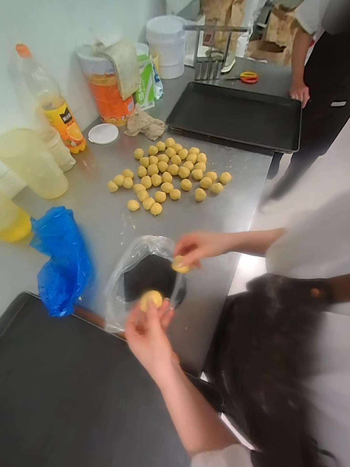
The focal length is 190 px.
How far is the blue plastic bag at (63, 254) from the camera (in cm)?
55.9
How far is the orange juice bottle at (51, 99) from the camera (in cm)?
68.4
